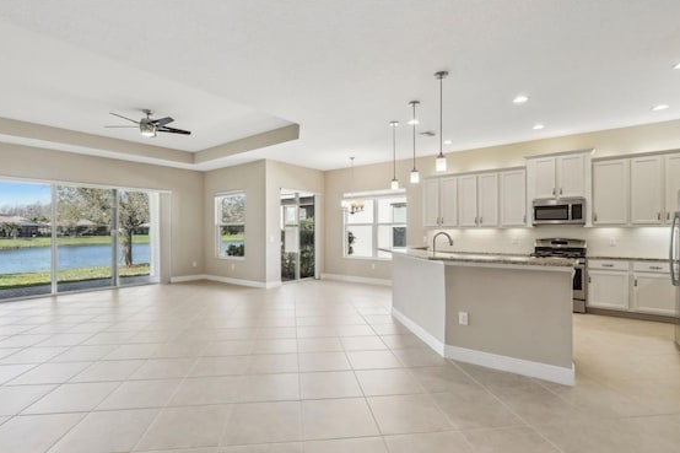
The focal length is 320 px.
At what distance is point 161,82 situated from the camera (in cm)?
390

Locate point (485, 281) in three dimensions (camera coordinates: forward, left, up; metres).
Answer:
(3.20, -1.40, -0.54)

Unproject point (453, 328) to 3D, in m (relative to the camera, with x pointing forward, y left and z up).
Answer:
(3.34, -1.15, -1.04)

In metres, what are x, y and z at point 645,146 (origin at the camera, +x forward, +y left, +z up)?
(5.20, -4.63, 1.21)

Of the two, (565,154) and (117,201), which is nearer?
(565,154)

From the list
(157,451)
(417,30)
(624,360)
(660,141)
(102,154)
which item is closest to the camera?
(157,451)

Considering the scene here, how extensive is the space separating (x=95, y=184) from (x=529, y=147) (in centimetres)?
864

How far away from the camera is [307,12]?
2.34 m

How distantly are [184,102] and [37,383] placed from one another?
146 inches

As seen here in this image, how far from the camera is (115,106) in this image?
462 centimetres

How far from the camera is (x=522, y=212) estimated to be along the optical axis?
5.85 metres

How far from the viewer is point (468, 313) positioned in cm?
328

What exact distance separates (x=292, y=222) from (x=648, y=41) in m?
6.78

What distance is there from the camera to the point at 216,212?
8344 millimetres

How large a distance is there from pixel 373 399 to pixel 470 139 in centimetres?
490

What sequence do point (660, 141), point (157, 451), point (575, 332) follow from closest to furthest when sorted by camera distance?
1. point (157, 451)
2. point (575, 332)
3. point (660, 141)

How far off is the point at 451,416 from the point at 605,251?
15.8ft

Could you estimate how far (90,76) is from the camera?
368 cm

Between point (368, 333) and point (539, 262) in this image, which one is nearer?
point (539, 262)

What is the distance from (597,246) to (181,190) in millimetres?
8765

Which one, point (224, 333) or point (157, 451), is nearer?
point (157, 451)

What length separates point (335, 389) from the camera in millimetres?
2642

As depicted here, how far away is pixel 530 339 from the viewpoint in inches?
118
